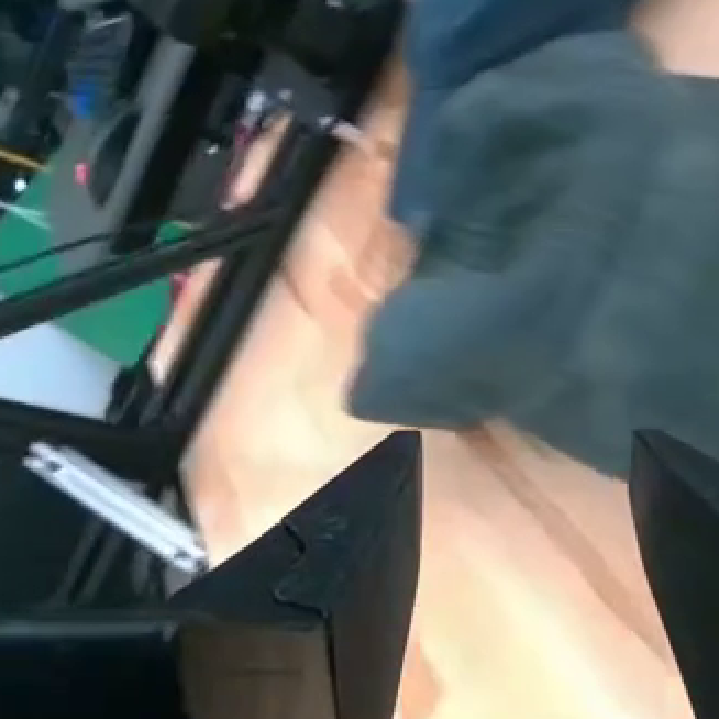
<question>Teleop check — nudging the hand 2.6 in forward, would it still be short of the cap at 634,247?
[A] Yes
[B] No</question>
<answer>[A] Yes</answer>
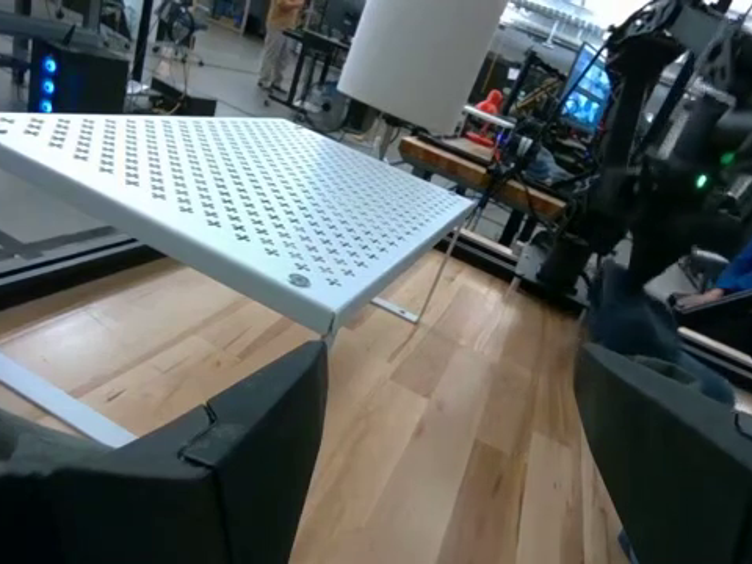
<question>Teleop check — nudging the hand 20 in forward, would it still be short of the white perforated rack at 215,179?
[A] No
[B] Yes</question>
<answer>[A] No</answer>
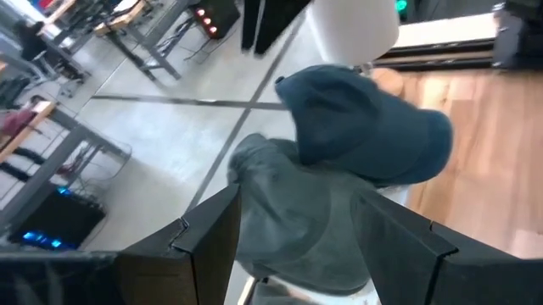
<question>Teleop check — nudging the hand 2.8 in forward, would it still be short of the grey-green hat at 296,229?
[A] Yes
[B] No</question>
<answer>[A] Yes</answer>
